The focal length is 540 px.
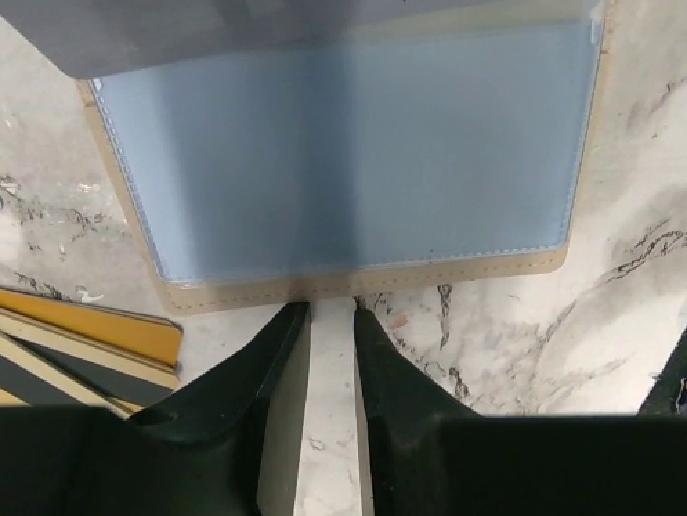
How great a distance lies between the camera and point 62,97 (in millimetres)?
109

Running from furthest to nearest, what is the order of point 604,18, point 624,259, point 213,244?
1. point 624,259
2. point 213,244
3. point 604,18

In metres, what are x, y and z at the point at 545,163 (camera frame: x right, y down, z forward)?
(0.045, -0.021, 0.119)

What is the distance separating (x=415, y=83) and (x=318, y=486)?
162 millimetres

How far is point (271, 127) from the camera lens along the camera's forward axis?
0.357 ft

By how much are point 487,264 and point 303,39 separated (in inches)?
2.77

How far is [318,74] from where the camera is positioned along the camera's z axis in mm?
103

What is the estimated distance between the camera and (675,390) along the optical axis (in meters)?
0.194

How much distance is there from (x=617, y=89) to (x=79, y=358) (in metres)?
0.152

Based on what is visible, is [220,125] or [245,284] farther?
[245,284]

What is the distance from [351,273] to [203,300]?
0.128 ft

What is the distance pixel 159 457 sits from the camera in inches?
1.71

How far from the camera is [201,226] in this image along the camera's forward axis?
0.122 m

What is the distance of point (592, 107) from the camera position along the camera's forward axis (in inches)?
4.59

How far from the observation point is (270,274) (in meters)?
0.131

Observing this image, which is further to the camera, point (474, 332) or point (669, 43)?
point (474, 332)

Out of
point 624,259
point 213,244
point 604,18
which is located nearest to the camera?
point 604,18

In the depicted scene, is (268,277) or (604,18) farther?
(268,277)

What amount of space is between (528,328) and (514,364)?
0.016m

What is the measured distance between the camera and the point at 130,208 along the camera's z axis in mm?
121

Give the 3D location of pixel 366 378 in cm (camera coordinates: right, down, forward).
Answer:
(0.4, 2.1, 9.3)

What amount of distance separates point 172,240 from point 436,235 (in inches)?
2.40

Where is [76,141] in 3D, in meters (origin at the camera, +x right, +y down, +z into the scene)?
(-0.057, -0.025, 0.116)
